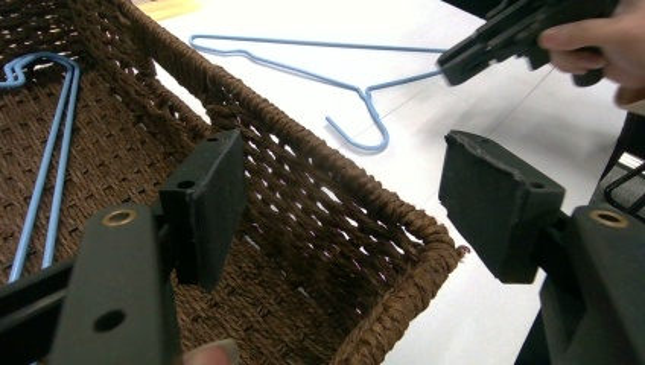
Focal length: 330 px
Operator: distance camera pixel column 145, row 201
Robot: It's 24.1 cm away.
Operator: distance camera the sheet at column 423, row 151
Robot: It's 32.3 cm away.
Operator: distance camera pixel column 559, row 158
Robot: It's 34.2 cm away.
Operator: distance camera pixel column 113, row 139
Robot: It's 27.5 cm away.
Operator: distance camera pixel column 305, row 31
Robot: It's 44.3 cm away.
